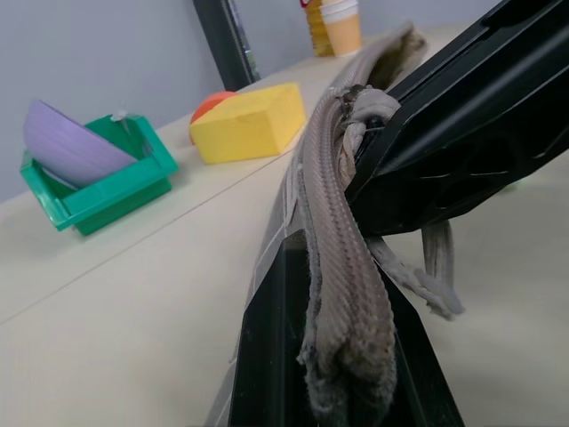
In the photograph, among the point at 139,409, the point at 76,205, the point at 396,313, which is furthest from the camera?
the point at 76,205

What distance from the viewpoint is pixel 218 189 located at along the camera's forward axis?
0.34 metres

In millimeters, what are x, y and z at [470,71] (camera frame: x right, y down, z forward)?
(36, -27, 66)

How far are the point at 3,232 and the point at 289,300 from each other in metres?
0.50

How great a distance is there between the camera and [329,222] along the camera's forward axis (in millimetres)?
64

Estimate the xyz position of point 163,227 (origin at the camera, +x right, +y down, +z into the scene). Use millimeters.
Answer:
(-106, 12, 306)

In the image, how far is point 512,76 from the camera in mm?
64

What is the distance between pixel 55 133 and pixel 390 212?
33.8cm

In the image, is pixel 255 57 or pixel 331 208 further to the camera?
pixel 255 57

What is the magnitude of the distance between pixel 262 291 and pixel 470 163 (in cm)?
4.8

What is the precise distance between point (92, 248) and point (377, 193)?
1.008 feet

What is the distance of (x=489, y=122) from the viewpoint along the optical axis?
0.210ft

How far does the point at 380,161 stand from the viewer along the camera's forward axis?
0.07 metres

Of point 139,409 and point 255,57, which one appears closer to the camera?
point 139,409

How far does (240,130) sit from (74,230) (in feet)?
0.66

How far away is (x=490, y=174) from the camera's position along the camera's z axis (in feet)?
0.23

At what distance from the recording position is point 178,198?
1.140 feet

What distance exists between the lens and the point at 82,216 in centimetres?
31.5

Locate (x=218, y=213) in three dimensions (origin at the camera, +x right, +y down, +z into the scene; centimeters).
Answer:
(-5.6, 0.0, 29.6)

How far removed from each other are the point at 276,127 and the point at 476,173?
0.981ft

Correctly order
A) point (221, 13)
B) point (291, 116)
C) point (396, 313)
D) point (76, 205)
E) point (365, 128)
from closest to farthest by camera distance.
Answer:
point (396, 313) → point (365, 128) → point (76, 205) → point (291, 116) → point (221, 13)

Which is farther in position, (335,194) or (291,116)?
(291,116)

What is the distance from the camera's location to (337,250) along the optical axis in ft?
0.20
